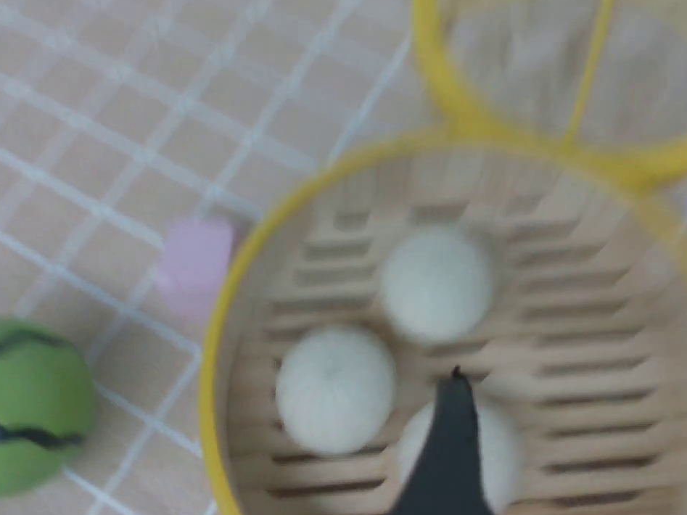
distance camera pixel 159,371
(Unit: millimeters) Roughly 336 mm from the viewpoint.
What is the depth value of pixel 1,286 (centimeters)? Its depth is about 36.7 cm.
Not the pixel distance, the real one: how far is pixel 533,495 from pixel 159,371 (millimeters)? About 188 mm apart.
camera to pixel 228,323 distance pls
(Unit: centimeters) Depth: 28.5 cm.
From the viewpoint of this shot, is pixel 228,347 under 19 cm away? no
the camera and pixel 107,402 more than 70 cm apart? no
